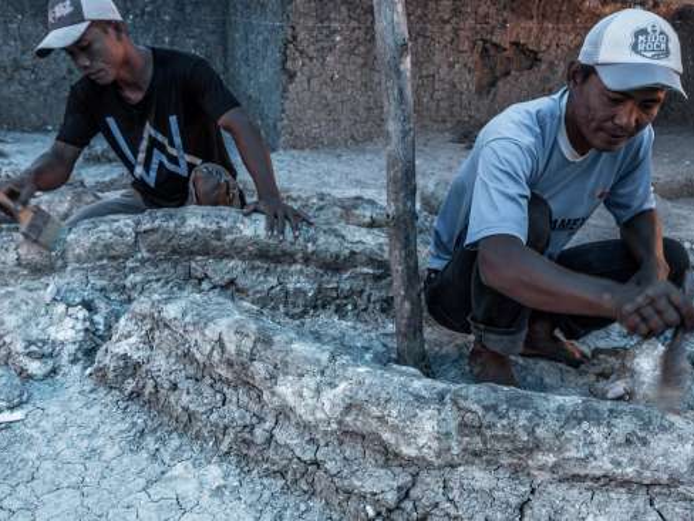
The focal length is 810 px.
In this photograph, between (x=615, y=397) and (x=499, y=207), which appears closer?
(x=499, y=207)

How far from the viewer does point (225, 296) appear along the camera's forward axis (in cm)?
292

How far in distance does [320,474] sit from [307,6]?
15.8ft

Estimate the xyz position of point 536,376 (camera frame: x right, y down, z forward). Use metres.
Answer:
(0.62, 0.38, 2.62)

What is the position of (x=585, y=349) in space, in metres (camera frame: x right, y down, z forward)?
(0.81, 0.30, 2.73)

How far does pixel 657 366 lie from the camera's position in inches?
95.2

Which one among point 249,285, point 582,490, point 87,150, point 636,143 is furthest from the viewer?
point 87,150

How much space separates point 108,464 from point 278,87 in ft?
15.2

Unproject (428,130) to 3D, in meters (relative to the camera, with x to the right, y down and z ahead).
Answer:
(0.73, -1.15, 7.14)

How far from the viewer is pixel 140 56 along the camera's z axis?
313cm

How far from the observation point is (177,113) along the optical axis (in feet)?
10.6

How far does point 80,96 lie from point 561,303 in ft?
6.96

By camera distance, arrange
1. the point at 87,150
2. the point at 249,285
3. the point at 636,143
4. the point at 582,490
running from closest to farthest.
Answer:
the point at 582,490 < the point at 636,143 < the point at 249,285 < the point at 87,150

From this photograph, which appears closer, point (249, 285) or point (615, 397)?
point (615, 397)

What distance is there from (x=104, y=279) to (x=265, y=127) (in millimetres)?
4078

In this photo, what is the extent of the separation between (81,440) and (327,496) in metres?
0.77

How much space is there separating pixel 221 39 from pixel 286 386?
585cm

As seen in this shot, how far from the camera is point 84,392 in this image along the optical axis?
2.57m

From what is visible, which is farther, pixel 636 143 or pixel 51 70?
pixel 51 70

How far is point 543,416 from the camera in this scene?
74.9 inches

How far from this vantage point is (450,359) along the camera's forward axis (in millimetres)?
2727

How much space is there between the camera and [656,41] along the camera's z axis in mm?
1936

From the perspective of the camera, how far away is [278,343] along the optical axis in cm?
226
